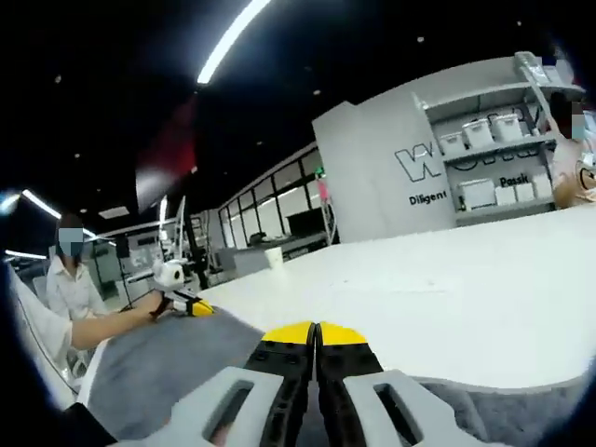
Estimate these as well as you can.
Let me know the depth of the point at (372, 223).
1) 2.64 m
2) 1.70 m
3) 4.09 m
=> 1)
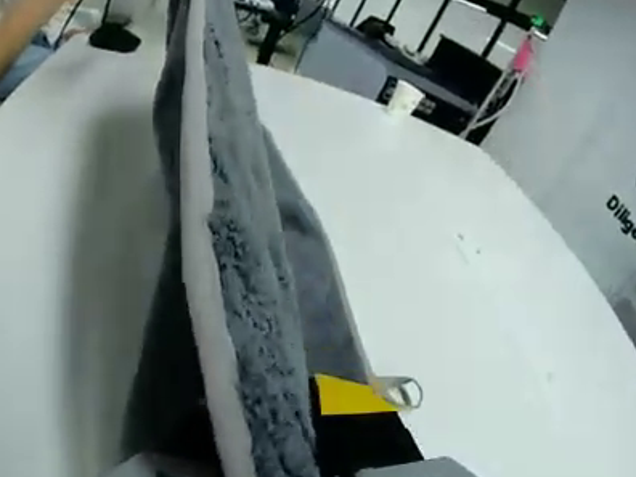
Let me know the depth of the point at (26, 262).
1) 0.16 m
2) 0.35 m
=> 1)
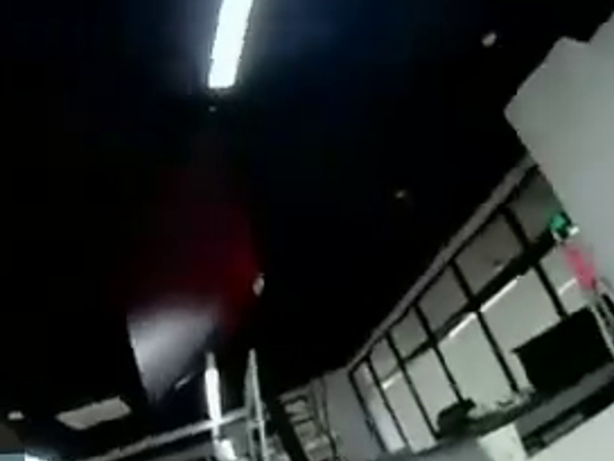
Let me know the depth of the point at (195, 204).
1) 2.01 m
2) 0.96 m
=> 2)
